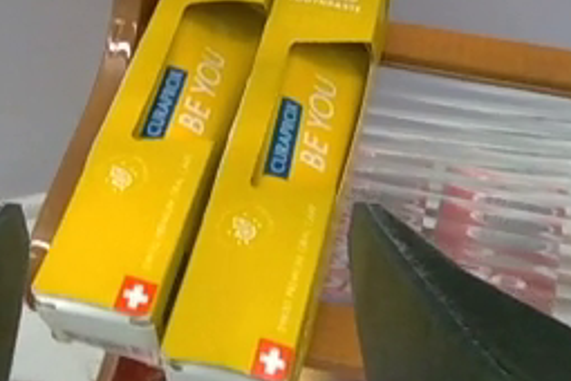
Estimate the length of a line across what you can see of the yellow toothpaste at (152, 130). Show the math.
Real size ≈ 3.7 cm
Opposite edges: (109, 116), (219, 154)
Apparent size = √((219 − 109)² + (154 − 116)²) = 116 px
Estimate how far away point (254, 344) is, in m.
0.230
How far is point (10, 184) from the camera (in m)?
0.486
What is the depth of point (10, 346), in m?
0.137
